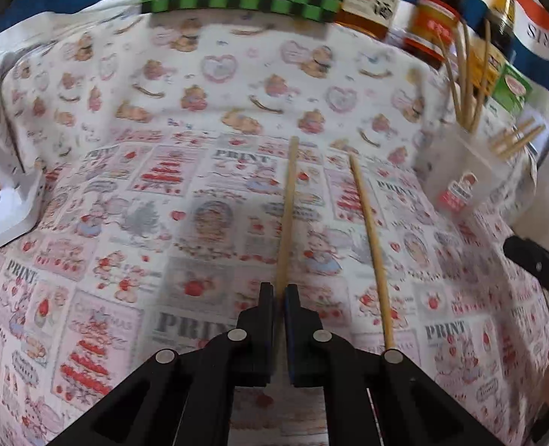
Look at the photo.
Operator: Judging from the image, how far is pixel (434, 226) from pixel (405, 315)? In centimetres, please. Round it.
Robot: 13
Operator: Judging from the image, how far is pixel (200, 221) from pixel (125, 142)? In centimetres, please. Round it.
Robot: 15
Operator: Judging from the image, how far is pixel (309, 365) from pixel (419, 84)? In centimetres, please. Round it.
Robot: 29
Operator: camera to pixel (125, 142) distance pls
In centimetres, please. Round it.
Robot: 21
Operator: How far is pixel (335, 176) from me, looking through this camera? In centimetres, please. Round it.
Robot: 23
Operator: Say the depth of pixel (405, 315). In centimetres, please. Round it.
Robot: 14
